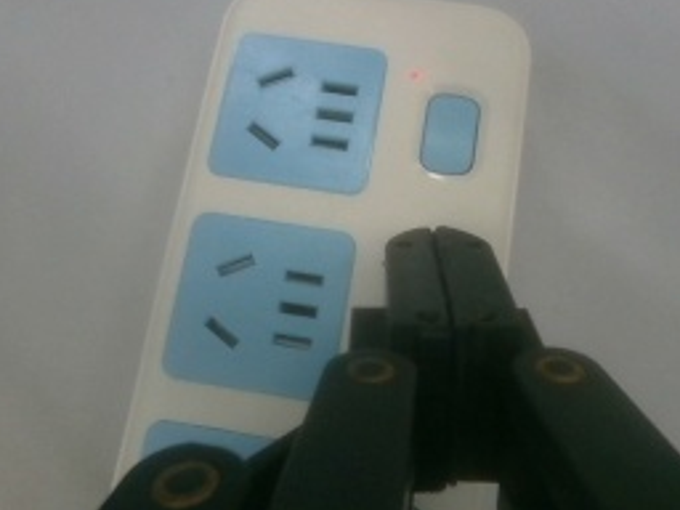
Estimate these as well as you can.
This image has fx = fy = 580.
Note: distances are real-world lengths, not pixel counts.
Query: How long would a straight line from the spot at pixel (333,418) to the spot at pixel (567,136) be? Answer in a sentence.
Result: The 3D distance between the spot at pixel (333,418) and the spot at pixel (567,136) comes to 11.7 centimeters.
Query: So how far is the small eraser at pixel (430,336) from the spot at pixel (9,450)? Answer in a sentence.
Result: I can't tell, because I don't see any small eraser.
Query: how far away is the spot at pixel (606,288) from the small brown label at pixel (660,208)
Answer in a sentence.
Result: I don't see a small brown label.
Query: When you look at this photo, can you tell me which of the two, the rounded blue switch or the spot at pixel (405,397), is positioned farther away from the camera that took it? Answer in a sentence.
Result: Of the rounded blue switch and the spot at pixel (405,397), the one sitting further away is the rounded blue switch.
